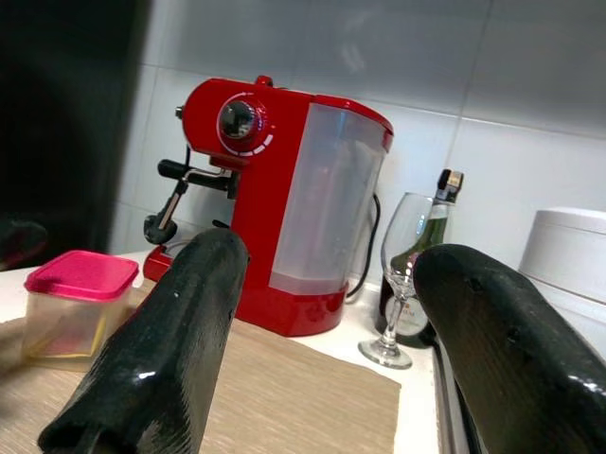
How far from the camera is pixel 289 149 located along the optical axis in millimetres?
439

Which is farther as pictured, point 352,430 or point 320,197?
point 320,197

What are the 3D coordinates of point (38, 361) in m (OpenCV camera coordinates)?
(-0.193, 0.104, 0.284)

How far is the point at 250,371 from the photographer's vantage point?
1.141 feet

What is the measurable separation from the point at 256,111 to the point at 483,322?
0.40 metres

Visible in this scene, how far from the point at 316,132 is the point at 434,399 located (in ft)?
1.01

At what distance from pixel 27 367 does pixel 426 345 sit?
0.44 metres

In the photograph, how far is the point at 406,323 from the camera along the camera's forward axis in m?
0.49

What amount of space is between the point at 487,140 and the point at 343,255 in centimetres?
30.1

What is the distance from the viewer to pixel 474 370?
0.245 ft

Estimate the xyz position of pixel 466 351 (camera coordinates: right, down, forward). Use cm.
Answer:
(3.5, 2.7, 7.8)

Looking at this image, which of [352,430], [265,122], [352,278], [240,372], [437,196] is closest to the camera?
[352,430]

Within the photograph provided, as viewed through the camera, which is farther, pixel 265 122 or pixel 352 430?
pixel 265 122

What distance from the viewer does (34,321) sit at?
27.8 centimetres

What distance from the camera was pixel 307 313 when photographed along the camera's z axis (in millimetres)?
458

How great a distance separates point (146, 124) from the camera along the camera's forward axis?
2.523 ft

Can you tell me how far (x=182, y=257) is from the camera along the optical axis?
3.15 inches

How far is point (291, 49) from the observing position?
26.52 inches

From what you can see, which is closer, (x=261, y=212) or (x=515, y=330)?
(x=515, y=330)

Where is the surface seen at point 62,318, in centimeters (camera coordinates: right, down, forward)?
(-17.2, 7.0, 28.0)

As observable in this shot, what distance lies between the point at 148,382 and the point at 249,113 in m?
0.41

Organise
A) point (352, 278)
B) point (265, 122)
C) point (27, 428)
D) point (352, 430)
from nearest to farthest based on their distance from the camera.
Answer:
point (27, 428) < point (352, 430) < point (265, 122) < point (352, 278)

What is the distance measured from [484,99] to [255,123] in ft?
1.20
